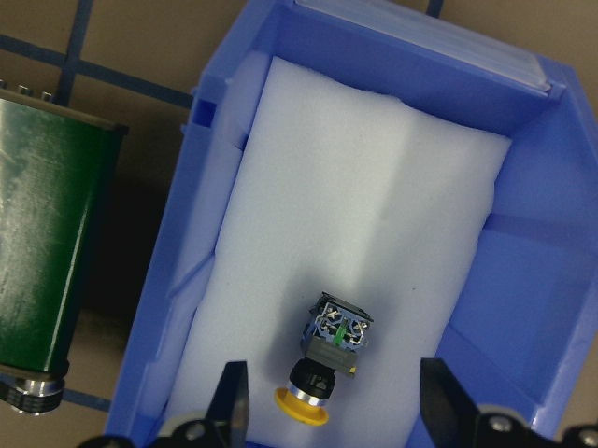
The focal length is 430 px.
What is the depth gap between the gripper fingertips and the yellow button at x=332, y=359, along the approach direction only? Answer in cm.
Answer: Roughly 11.0 centimetres.
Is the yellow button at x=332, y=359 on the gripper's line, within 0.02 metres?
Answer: No.
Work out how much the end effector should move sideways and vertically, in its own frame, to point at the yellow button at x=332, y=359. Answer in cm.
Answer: 0.8 centimetres right and 4.1 centimetres down.
